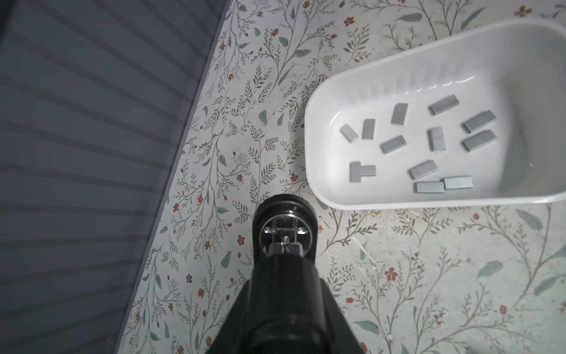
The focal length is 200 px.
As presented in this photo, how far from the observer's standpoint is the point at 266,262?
0.078 meters

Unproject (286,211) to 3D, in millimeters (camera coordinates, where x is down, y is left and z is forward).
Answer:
(17, -2, 105)

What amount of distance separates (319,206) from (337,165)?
64mm

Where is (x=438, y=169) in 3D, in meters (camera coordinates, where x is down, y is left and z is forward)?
(-0.008, -0.187, 0.240)

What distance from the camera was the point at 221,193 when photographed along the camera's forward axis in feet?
1.301

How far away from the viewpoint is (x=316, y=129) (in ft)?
0.911

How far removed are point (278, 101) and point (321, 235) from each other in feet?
0.777

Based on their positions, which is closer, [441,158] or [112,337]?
[441,158]

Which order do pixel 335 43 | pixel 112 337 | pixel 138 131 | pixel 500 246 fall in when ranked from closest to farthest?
pixel 500 246 → pixel 335 43 → pixel 138 131 → pixel 112 337

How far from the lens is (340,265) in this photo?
27.4cm

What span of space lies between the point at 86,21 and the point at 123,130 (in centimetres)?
17.1

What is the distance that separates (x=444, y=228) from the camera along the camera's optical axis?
233 millimetres

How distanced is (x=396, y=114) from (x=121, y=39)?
49.8 cm

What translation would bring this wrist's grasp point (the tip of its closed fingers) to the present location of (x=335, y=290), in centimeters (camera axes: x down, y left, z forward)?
(9.4, -7.2, 17.7)

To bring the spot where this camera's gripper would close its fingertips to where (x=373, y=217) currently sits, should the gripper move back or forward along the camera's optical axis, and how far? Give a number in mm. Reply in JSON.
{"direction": "forward", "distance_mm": 173}

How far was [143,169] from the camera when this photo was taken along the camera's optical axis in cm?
45.7

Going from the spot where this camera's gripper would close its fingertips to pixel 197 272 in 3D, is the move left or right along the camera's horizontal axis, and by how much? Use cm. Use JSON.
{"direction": "left", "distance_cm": 16.7}

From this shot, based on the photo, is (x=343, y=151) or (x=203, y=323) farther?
(x=203, y=323)

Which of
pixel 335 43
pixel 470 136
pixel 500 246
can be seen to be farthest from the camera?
pixel 335 43

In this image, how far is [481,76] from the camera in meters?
0.235

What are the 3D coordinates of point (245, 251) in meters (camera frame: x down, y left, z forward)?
(0.121, 0.067, 0.348)

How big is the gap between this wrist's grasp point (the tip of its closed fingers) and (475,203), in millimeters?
190

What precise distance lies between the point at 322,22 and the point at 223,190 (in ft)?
1.141

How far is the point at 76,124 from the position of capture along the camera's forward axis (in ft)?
1.140

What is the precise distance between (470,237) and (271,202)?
0.249 m

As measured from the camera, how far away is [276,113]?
37.1 cm

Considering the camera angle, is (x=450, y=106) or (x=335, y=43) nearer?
(x=450, y=106)
